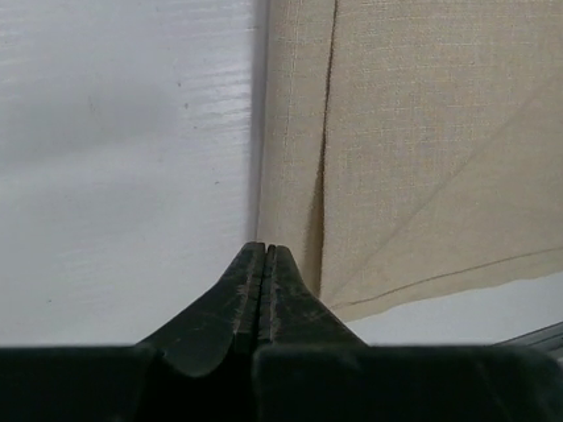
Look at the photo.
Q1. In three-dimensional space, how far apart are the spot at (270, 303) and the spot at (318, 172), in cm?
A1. 13.3 cm

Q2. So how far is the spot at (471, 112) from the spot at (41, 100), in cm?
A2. 18.2 cm

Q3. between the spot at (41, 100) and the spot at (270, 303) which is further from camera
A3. The spot at (41, 100)

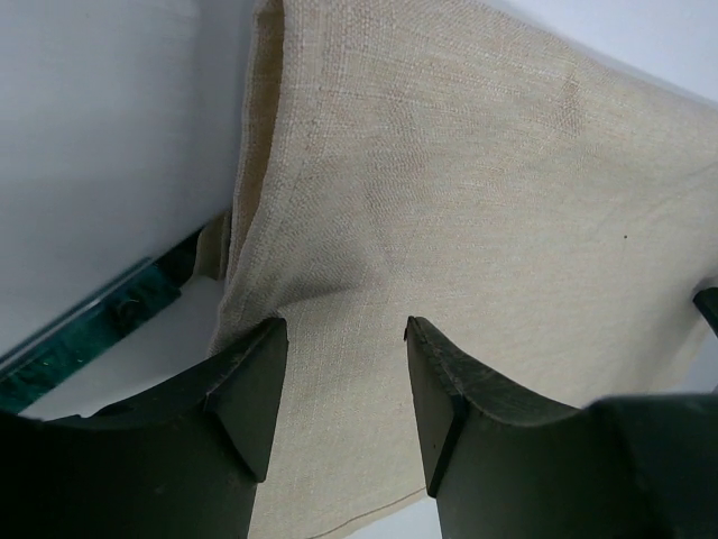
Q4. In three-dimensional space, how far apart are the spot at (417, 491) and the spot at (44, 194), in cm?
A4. 24.1 cm

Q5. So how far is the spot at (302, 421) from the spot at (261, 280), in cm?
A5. 7.3 cm

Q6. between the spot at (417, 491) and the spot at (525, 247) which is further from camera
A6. The spot at (417, 491)

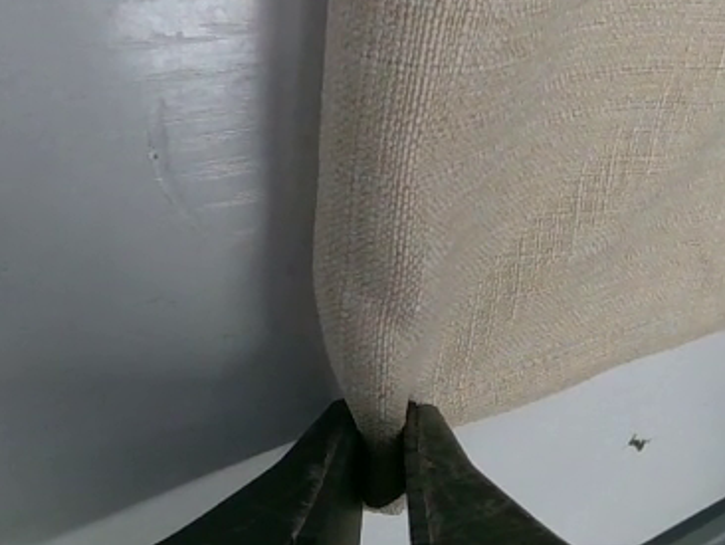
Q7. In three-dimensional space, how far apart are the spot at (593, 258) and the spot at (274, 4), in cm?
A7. 8.8 cm

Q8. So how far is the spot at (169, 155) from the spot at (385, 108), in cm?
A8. 3.1 cm

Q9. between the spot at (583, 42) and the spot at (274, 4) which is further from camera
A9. The spot at (583, 42)

